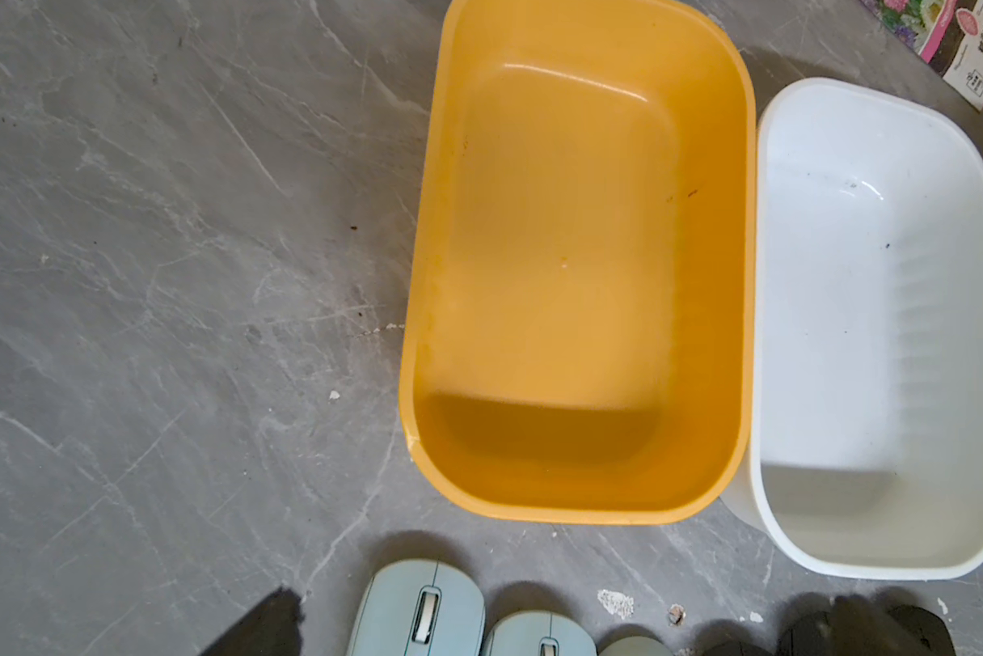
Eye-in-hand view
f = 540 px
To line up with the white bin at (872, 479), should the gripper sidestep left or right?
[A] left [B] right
B

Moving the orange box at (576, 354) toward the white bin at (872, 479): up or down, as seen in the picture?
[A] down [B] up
A

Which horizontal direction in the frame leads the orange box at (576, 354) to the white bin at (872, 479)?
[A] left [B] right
B

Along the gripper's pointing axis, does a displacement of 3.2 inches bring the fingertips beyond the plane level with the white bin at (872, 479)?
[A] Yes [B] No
B

